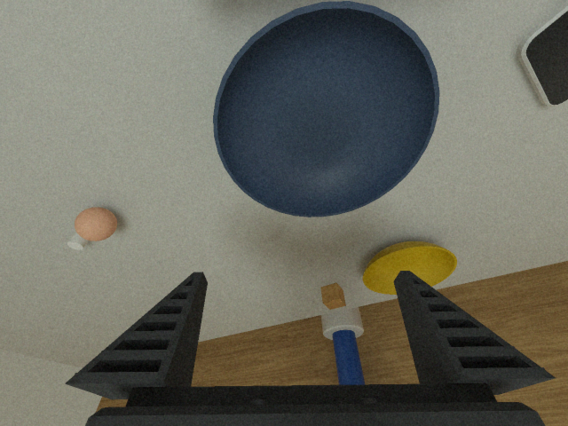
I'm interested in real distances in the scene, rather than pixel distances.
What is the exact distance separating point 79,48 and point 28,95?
70mm

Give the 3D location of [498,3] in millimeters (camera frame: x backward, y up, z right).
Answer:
(-165, 141, 145)

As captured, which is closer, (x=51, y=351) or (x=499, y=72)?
(x=499, y=72)

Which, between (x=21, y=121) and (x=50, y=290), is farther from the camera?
(x=50, y=290)

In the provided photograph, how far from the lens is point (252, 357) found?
65.6cm

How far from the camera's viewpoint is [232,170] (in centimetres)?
20.9

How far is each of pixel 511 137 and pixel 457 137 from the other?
0.052 meters

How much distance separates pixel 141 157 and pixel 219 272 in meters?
0.218

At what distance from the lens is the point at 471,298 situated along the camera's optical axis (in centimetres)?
50.4

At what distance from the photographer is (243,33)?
0.175m

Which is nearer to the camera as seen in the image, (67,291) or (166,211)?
(166,211)

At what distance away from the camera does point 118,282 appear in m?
0.419

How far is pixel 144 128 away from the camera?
22.5cm

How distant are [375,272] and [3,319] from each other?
774 mm

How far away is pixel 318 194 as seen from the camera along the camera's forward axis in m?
0.252

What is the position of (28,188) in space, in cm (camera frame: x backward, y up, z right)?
(-27.4, 2.7, -28.6)

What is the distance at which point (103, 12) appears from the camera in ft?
0.547
